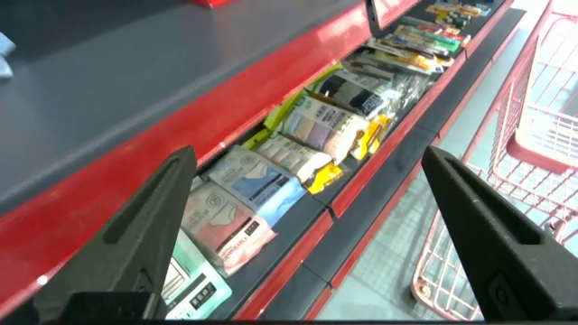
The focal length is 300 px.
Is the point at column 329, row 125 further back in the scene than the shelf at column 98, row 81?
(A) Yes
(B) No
A
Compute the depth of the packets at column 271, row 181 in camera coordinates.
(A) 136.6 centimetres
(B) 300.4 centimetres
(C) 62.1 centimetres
C
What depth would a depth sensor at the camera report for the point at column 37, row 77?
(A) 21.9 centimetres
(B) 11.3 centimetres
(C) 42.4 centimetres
A
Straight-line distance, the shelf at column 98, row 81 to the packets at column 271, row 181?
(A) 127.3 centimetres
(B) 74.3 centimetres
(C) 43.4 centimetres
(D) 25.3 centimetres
C
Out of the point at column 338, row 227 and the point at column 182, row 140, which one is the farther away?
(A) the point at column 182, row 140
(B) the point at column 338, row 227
B
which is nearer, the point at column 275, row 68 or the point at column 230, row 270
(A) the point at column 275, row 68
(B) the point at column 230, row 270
A
